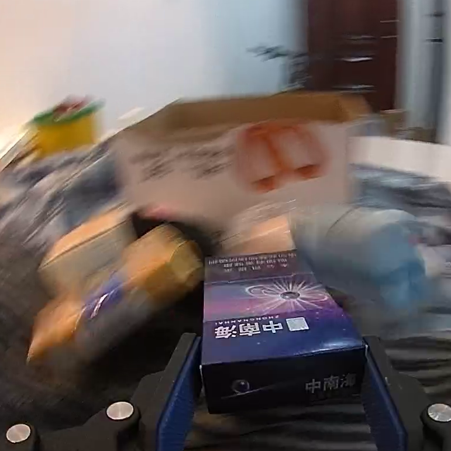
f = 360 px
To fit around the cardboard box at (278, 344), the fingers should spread 0.048m.
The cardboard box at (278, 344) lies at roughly 0.105m from the camera.
